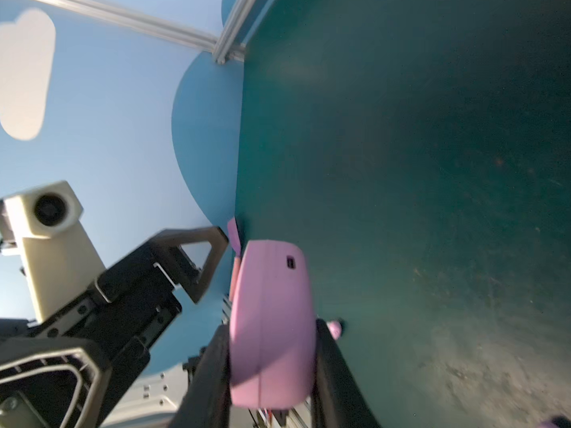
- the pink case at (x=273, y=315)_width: 0.025 meters
